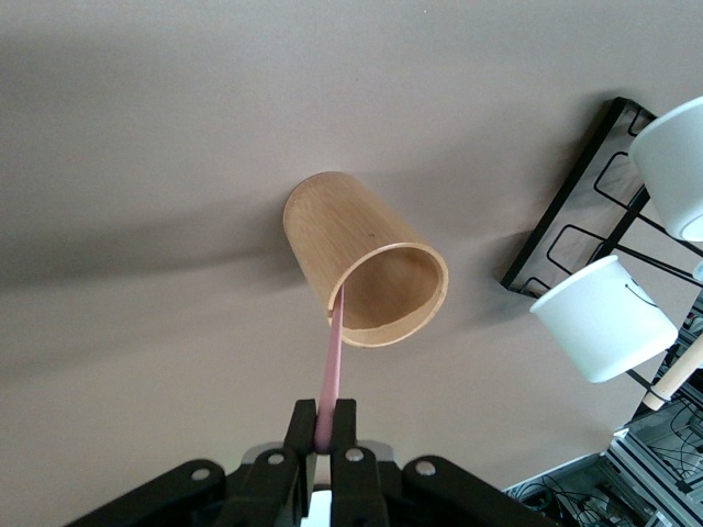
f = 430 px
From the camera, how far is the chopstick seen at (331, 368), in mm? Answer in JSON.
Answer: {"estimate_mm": 181}
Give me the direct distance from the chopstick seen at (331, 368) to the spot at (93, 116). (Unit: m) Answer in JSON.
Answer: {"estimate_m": 0.228}
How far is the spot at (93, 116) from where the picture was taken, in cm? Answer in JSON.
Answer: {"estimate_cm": 27.0}
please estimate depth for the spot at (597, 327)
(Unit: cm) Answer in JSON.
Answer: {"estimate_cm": 36.1}
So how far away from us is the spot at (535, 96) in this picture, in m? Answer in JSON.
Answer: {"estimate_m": 0.382}
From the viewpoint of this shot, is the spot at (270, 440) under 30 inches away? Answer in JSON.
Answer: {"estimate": true}
